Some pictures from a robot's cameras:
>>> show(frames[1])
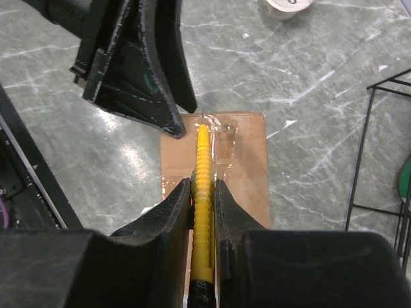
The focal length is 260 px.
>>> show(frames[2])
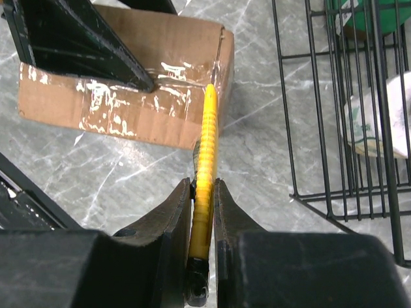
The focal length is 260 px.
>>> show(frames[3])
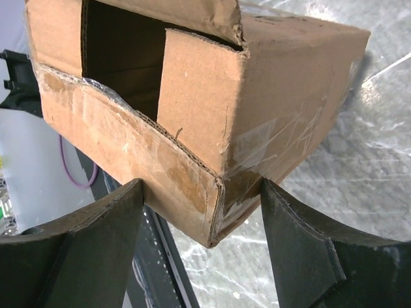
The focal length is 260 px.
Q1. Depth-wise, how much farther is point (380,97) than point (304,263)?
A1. roughly 17.3 cm

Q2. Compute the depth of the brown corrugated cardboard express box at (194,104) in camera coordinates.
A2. roughly 10.2 cm

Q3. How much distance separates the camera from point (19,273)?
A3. roughly 5.6 cm

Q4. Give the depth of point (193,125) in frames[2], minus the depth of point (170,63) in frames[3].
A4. 10.1 cm

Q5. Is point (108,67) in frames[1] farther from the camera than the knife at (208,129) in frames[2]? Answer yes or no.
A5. yes

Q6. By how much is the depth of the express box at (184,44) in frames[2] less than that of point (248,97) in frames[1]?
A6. 26.4 cm

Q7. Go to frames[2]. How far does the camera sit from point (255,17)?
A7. roughly 40.3 cm

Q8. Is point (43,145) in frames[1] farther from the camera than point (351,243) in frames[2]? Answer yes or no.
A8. yes

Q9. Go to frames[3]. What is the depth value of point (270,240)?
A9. roughly 11.7 cm

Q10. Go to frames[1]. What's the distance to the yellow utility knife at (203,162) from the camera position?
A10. roughly 15.0 cm

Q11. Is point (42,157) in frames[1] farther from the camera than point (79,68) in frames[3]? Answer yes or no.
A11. yes

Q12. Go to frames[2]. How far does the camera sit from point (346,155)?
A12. roughly 35.2 cm

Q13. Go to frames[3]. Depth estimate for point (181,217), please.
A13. roughly 12.7 cm

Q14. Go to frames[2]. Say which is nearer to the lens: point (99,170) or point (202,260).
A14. point (202,260)

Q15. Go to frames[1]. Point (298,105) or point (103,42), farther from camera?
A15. point (298,105)

